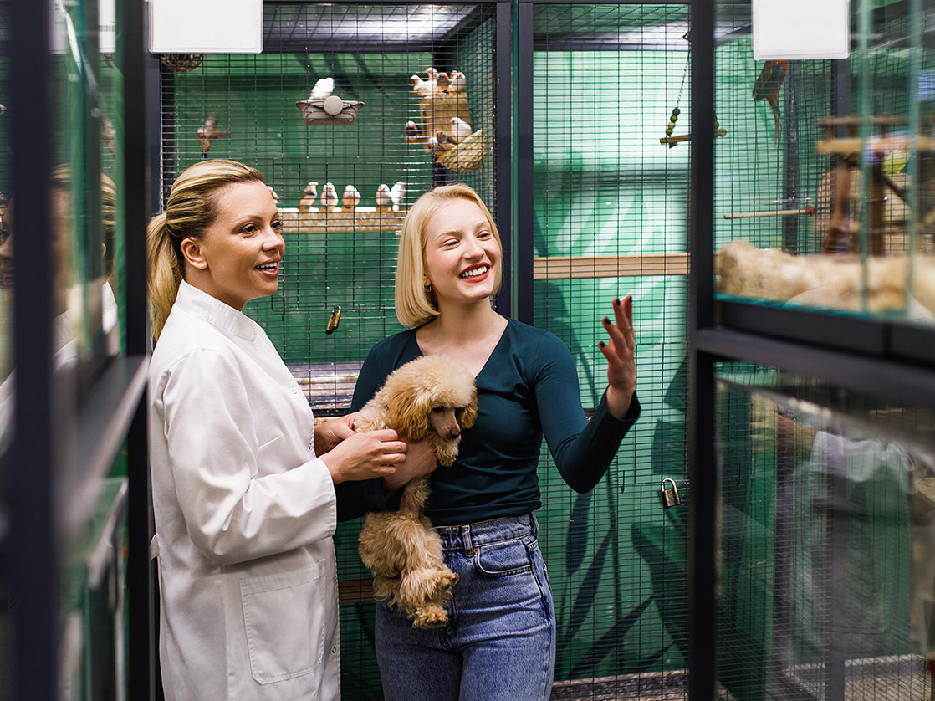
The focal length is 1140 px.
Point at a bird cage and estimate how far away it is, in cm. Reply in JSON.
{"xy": [346, 172], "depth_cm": 287.2}
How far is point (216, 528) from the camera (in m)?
1.676
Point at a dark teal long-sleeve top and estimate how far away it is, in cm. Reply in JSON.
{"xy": [506, 428], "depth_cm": 197.6}
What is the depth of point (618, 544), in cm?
307.3
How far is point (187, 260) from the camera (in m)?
1.897
